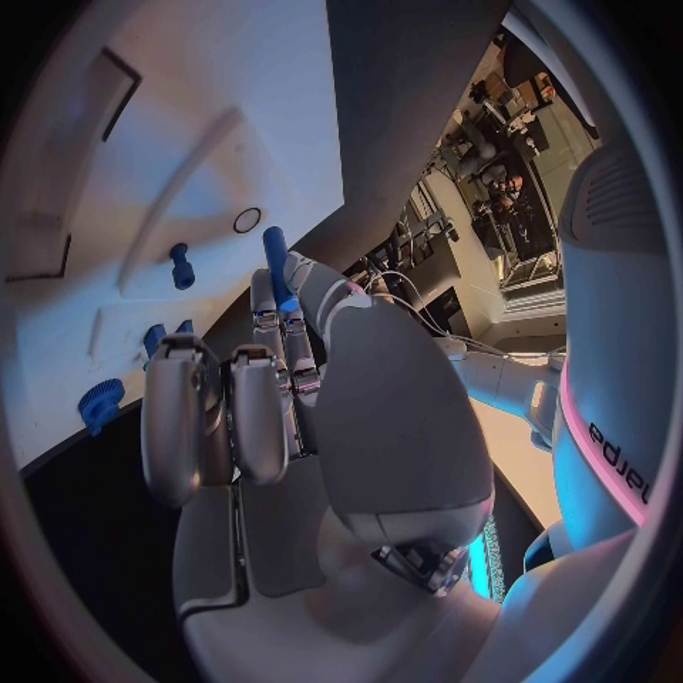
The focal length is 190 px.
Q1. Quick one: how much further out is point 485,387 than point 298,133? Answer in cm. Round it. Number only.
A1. 24

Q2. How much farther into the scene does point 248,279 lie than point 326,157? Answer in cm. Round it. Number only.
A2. 9

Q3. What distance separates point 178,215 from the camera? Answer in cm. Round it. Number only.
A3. 7

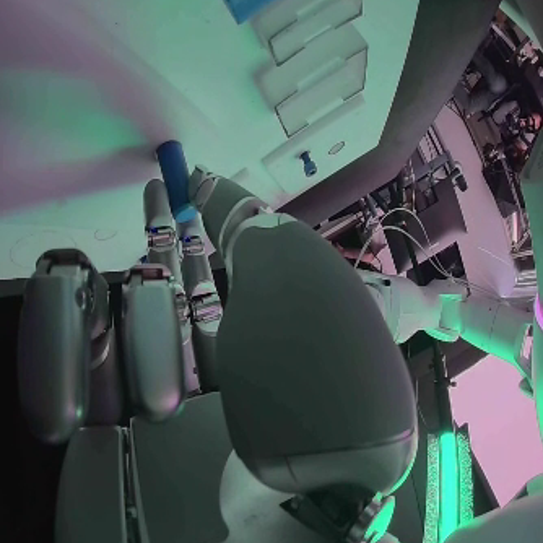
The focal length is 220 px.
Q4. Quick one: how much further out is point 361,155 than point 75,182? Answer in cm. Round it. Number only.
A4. 24

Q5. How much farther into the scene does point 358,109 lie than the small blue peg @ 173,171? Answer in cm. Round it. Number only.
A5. 7

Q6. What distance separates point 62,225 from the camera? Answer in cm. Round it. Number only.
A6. 12

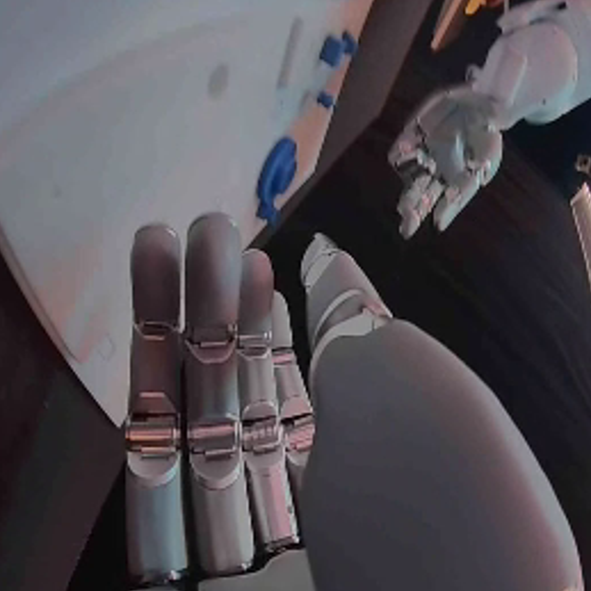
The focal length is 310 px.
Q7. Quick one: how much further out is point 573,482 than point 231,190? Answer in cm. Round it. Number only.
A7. 61

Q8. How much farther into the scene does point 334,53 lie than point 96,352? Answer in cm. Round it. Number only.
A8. 7

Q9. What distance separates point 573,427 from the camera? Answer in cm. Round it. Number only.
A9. 102

